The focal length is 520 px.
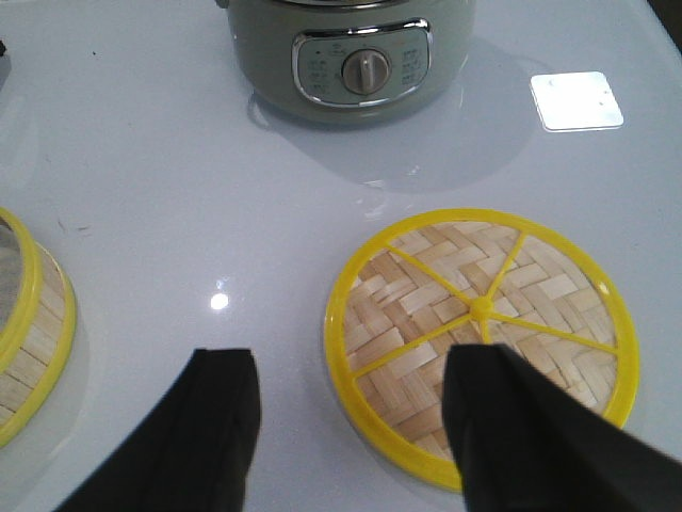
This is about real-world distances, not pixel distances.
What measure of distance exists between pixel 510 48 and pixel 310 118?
0.26 meters

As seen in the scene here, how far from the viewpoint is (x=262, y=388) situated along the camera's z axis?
387 mm

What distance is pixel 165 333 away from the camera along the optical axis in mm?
417

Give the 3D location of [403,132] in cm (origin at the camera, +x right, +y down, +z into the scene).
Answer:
(6.6, -11.2, 53.0)

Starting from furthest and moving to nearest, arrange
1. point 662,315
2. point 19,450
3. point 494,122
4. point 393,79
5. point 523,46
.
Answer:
point 523,46 → point 494,122 → point 393,79 → point 662,315 → point 19,450

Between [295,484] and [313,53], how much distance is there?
332mm

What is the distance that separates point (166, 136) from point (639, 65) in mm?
508

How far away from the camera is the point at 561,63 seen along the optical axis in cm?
57.8

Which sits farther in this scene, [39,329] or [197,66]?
[197,66]

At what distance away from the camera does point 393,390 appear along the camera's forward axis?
1.162ft

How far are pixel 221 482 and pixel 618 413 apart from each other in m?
0.34

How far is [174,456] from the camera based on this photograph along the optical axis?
0.08 metres

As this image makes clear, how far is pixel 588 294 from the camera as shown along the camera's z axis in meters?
0.39

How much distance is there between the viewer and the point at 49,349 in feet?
1.27

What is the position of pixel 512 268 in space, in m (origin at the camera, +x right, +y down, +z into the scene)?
(0.131, 0.018, 0.396)

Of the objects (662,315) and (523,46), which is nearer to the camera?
(662,315)

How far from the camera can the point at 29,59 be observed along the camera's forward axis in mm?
633

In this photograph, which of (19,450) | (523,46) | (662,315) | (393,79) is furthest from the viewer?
(523,46)

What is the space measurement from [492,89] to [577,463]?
1.778 feet

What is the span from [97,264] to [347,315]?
229mm

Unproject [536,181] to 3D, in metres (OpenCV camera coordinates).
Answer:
(0.183, -0.057, 0.486)

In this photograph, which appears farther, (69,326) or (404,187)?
(404,187)

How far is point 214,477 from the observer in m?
0.07
